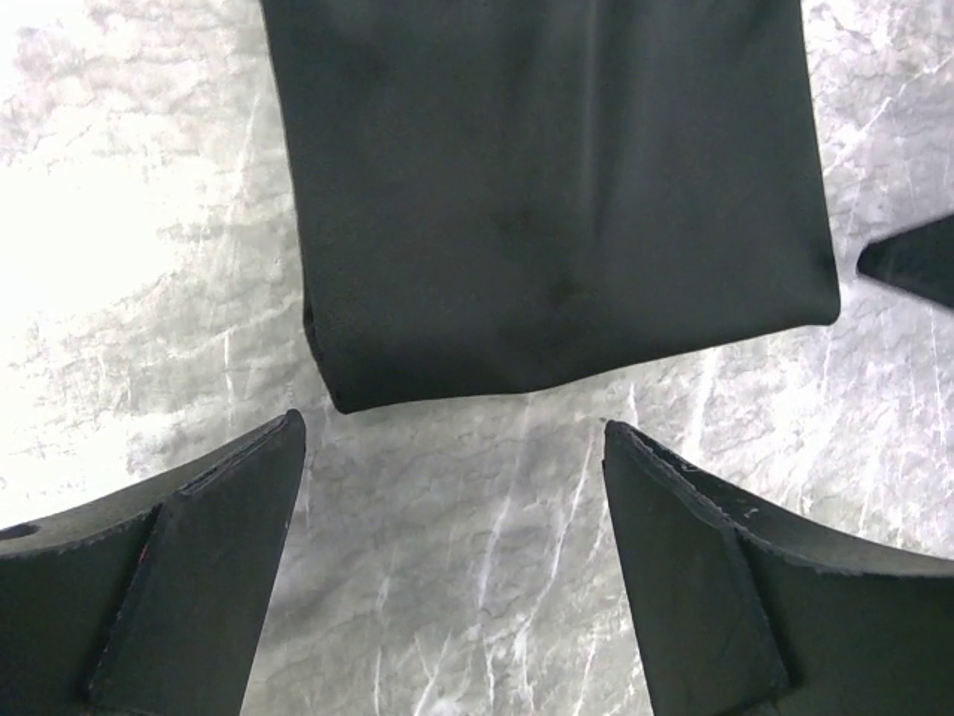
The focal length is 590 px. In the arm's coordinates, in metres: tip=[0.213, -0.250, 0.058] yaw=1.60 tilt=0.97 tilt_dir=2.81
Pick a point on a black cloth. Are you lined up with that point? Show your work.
Black cloth: at (552, 193)
Spot straight below the gripper: (393, 415)
Offset right in the image ≈ 0.056 m
Offset up in the image ≈ 0.078 m
Image right, in the arm's axes = (cos(yaw), sin(yaw)) = (cos(1.60), sin(1.60)) = (-0.029, 1.000)
Image up, in the arm's axes = (-sin(yaw), cos(yaw)) = (-1.000, -0.029)
Move = offset right × image right + offset up × image up = 0.056 × (-0.029, 1.000) + 0.078 × (-1.000, -0.029) = (-0.080, 0.054) m
Target = tip + move = (0.213, -0.250) + (-0.080, 0.054) = (0.133, -0.196) m
Distance to move = √((-0.080)² + 0.054²) = 0.097 m
Lined up (within 0.02 m)? 0.097 ≥ 0.02, so no
